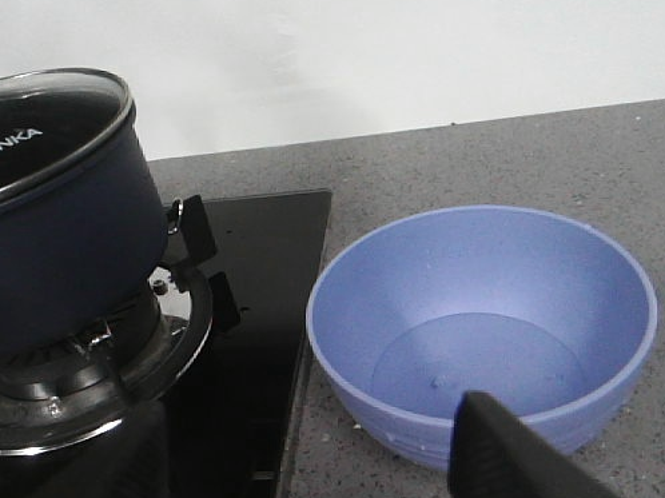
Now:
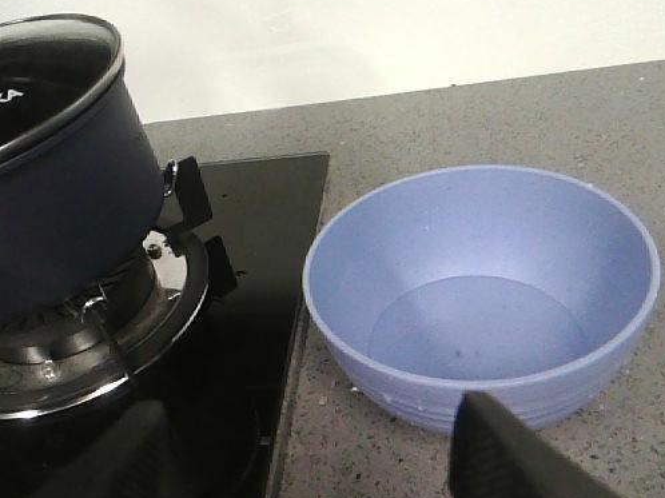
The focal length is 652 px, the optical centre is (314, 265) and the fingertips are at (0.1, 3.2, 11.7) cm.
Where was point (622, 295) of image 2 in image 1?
[621, 334]
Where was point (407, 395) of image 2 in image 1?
[409, 435]
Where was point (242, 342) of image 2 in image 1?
[245, 378]
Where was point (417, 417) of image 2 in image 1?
[419, 456]
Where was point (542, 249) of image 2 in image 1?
[542, 287]
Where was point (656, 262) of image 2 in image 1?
[653, 301]
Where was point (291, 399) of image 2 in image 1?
[294, 437]
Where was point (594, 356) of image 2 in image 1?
[595, 395]
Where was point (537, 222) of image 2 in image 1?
[536, 261]
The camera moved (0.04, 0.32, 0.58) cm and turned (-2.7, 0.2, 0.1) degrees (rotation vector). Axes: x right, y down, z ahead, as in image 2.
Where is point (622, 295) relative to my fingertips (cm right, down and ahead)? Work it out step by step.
Match in image 1: (621, 334)
Lens distortion: small
Without the rotation = (621, 334) rotated by (2.7, -0.2, -0.1) degrees = (617, 302)
Parallax in y = 302 - 295 = 7 px, too small to triangulate
Estimated depth ≈ 28.3 cm
Right of the camera ≈ 13.2 cm
Down from the camera ≈ 1.3 cm
From the fingertips = (right, down, depth) - fingertips = (13.2, 1.3, 28.3) - (0.1, 3.2, 11.7) = (13.1, -1.9, 16.6) cm
Would the fingertips close on that exact spot? no
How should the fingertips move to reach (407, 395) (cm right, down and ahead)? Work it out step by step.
Match in image 1: (409, 435)
Lens distortion: small
Without the rotation = (409, 435) rotated by (2.7, -0.2, -0.1) degrees = (406, 402)
Parallax in y = 402 - 395 = 7 px, too small to triangulate
Estimated depth ≈ 25.0 cm
Right of the camera = (x - centre x) × depth / focal length = (407 - 314) × 25.0 / 652 = 3.6 cm
Down from the camera = (y - centre y) × depth / focal length = (395 - 265) × 25.0 / 652 = 5.0 cm
From the fingertips = (right, down, depth) - fingertips = (3.6, 5.0, 25.0) - (0.1, 3.2, 11.7) = (3.5, 1.8, 13.3) cm
Would the fingertips close on that exact spot? no
